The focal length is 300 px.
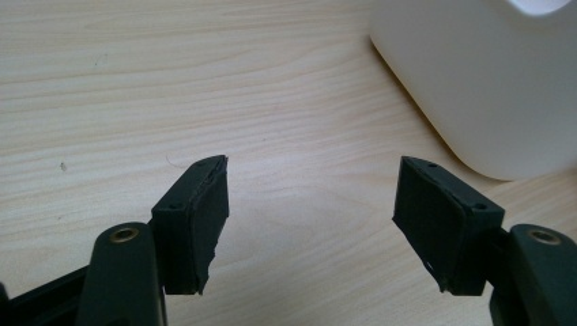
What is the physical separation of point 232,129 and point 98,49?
0.112 meters

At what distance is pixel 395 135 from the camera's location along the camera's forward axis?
195mm

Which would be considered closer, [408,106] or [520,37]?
[520,37]

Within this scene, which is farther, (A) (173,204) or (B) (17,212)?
(B) (17,212)

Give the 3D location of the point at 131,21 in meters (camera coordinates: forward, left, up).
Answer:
(0.218, 0.117, 0.106)

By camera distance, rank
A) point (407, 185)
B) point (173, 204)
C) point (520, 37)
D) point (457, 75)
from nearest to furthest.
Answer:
point (173, 204)
point (407, 185)
point (520, 37)
point (457, 75)

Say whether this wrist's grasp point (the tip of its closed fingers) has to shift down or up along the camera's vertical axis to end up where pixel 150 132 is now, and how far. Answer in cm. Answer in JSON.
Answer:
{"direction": "up", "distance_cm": 2.5}

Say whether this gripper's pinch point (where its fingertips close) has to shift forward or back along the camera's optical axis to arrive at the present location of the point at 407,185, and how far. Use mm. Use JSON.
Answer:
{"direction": "back", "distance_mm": 18}

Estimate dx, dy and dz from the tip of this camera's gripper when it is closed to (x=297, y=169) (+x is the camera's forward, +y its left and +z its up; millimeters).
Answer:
(58, 5, 4)

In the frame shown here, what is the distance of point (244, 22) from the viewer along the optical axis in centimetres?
23.5

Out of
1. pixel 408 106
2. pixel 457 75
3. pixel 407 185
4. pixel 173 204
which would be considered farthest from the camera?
pixel 408 106

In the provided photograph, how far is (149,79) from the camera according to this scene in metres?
0.191

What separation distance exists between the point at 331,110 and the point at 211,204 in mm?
135

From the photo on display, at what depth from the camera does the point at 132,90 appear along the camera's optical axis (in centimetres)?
18.5

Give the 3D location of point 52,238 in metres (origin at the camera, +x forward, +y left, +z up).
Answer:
(0.134, 0.108, -0.034)

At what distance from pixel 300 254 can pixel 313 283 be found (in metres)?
0.015

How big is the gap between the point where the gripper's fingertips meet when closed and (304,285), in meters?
0.056

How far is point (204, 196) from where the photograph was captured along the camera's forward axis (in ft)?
0.255

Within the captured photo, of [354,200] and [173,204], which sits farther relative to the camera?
[354,200]

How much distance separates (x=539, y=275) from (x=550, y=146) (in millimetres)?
132

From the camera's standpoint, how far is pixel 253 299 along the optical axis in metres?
0.132

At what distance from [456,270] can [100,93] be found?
8.00 inches

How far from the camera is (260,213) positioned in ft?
0.506

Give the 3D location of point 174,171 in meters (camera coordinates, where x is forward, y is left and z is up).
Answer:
(0.160, 0.062, -0.005)

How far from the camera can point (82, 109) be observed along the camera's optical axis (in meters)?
0.172

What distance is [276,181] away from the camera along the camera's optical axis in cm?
16.5

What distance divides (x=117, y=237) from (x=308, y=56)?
19.4 cm
